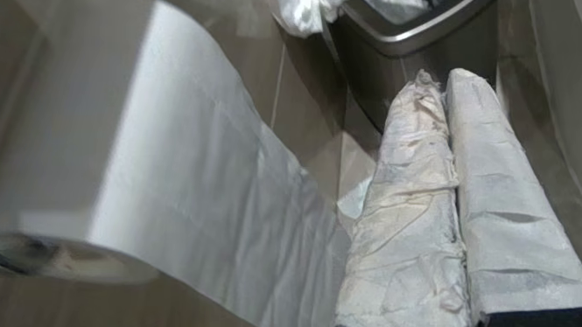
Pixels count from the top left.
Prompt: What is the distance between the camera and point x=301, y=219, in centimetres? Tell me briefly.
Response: Point x=301, y=219 sits about 35.3 cm away.

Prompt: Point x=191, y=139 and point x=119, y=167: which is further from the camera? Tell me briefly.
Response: It's point x=191, y=139.

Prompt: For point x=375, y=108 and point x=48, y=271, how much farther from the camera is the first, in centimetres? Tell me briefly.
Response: I'd say 55.7 cm.

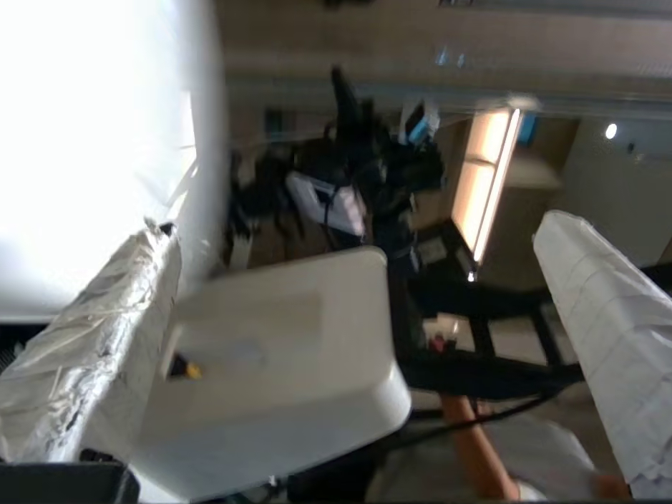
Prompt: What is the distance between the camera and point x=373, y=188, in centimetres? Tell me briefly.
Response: Point x=373, y=188 sits about 65.4 cm away.

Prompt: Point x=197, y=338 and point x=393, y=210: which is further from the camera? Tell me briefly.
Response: It's point x=393, y=210.

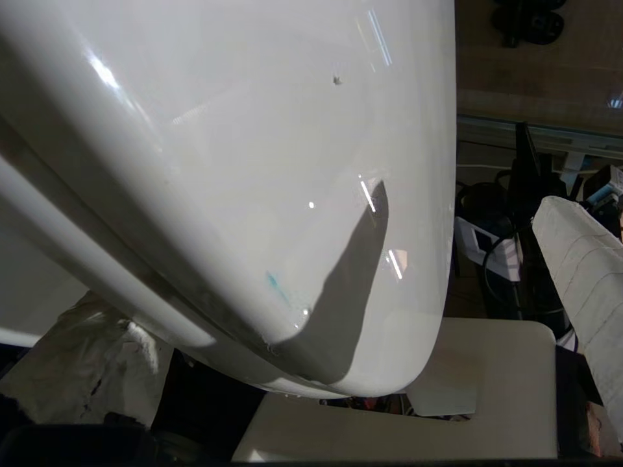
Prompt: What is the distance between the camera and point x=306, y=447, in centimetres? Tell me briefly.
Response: Point x=306, y=447 sits about 34.7 cm away.

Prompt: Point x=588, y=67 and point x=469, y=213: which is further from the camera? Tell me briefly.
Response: It's point x=588, y=67.

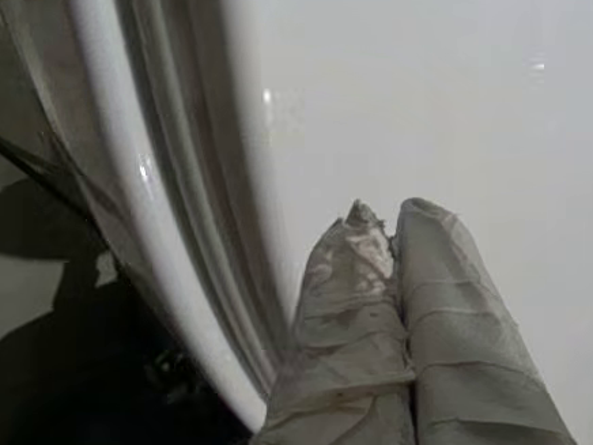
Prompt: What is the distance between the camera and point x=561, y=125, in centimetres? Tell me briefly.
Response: Point x=561, y=125 sits about 24.4 cm away.

